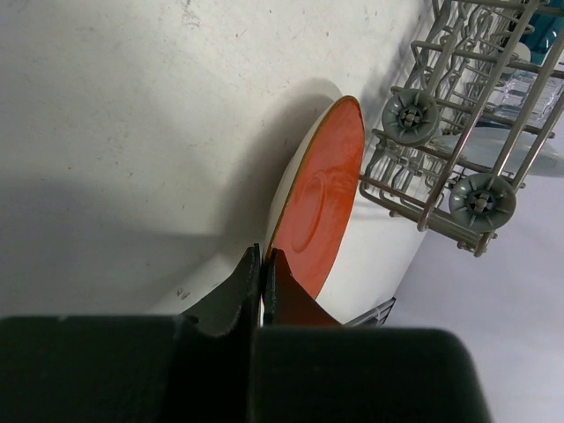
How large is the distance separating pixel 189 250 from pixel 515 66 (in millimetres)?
197

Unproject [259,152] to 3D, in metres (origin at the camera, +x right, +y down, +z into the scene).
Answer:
(-0.009, -0.027, 0.151)

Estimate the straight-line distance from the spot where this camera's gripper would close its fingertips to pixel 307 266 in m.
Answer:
0.057

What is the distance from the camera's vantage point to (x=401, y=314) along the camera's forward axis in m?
0.826

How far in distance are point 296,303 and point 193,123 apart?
68 millimetres

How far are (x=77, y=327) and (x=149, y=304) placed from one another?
11.1cm

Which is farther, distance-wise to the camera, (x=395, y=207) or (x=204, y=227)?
(x=395, y=207)

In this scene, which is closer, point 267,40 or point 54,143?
point 54,143

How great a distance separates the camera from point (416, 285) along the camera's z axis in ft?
2.672

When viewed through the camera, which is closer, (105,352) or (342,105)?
(105,352)

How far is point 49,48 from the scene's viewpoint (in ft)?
0.244

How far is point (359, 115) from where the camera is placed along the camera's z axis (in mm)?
183

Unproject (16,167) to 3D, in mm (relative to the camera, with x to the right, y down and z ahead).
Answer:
(-61, -11, 79)

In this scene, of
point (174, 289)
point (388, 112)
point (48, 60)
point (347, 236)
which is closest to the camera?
point (48, 60)

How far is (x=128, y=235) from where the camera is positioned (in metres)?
0.114

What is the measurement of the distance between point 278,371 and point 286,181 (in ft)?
0.335

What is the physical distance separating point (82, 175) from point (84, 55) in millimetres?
31

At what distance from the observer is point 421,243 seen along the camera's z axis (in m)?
0.813

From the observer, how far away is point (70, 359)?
1.27 inches

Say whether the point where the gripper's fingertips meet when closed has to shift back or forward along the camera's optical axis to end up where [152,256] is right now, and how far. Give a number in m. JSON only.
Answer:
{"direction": "back", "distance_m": 0.022}

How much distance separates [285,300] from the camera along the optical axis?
3.52 inches

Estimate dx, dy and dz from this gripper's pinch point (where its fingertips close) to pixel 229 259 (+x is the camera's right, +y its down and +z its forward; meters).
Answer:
(-0.019, 0.005, 0.020)

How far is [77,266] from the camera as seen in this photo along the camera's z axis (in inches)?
4.09

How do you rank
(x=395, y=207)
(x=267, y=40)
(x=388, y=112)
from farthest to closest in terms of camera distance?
(x=395, y=207) → (x=388, y=112) → (x=267, y=40)

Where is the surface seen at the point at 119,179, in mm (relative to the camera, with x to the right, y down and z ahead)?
(-48, -10, 102)

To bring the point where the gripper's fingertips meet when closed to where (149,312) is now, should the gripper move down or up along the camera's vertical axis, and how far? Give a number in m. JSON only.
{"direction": "down", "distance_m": 0.022}
